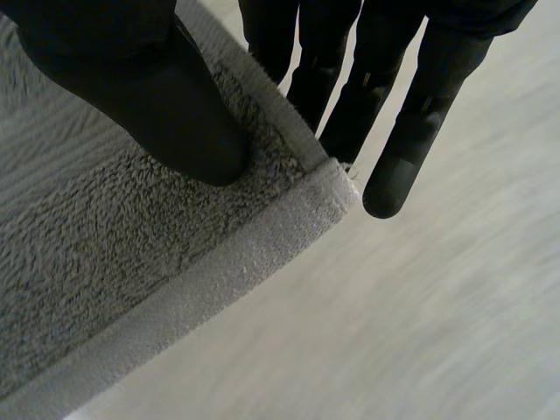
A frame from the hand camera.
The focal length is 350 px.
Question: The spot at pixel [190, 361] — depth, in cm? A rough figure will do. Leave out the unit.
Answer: 55

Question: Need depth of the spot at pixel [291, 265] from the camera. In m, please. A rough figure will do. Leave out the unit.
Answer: 0.57

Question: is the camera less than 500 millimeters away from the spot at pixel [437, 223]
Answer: no

